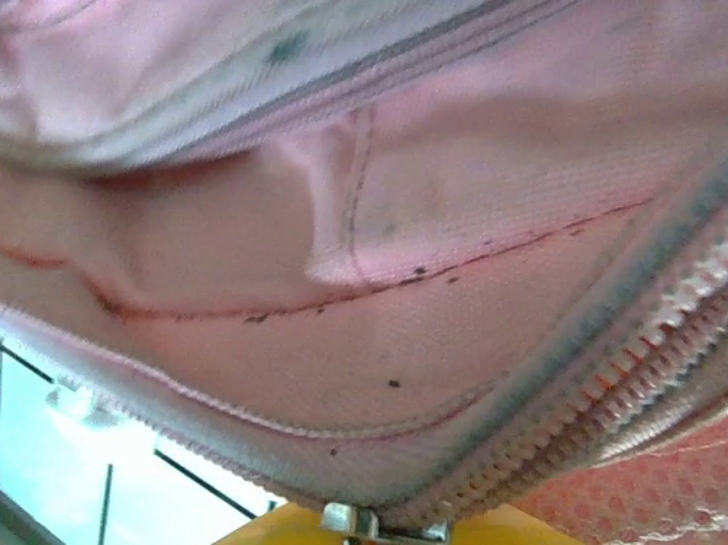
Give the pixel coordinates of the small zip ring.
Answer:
(382, 532)

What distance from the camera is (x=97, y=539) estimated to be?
1.028 ft

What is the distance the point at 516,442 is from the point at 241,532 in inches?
1.43

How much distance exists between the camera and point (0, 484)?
0.357 meters

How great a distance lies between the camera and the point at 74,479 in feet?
1.033

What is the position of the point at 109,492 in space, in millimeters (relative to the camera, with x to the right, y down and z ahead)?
(-136, 117, 301)

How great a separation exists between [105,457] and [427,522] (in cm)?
25.0

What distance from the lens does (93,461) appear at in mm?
304

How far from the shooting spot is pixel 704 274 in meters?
0.065

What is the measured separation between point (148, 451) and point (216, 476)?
41mm

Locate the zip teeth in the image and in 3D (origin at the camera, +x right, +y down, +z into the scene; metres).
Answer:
[698,293], at (0.039, 0.002, 0.065)

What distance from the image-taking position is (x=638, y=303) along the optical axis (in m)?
0.067

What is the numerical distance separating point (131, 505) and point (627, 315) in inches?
11.70

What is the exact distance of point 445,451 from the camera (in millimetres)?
67

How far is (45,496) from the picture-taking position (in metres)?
0.333

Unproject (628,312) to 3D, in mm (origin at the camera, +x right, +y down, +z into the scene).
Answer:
(31, 5, 67)
